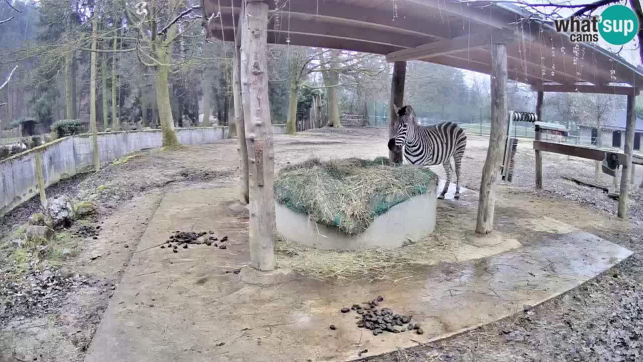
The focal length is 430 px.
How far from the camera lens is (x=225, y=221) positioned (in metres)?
6.33

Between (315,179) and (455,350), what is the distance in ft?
9.35

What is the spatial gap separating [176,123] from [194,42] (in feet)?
31.3

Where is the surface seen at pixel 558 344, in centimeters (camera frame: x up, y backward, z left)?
(-120, -314, -174)

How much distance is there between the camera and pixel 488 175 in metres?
5.50

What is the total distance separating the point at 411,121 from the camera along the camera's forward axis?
7.20 meters

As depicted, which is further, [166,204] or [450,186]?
[450,186]

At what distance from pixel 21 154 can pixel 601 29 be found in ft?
36.7

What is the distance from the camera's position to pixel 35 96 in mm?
22531

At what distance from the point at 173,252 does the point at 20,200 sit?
22.4 feet

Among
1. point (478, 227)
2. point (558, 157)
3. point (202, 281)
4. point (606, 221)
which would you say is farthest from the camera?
point (558, 157)

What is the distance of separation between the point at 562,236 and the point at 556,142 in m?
4.97

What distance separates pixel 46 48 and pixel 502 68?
12030 mm

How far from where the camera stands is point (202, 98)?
26.4 metres

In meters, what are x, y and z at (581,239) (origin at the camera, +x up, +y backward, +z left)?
(-0.78, -5.75, -3.50)

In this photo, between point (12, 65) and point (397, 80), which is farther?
point (12, 65)

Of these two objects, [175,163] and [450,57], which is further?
[175,163]

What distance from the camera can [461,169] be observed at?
12.5m

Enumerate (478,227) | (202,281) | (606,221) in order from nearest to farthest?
(202,281), (478,227), (606,221)

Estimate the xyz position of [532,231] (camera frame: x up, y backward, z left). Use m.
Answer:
(-0.72, -6.11, -3.01)

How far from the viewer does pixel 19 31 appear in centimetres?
1883

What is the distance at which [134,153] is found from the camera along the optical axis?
14.8 meters

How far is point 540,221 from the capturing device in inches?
262
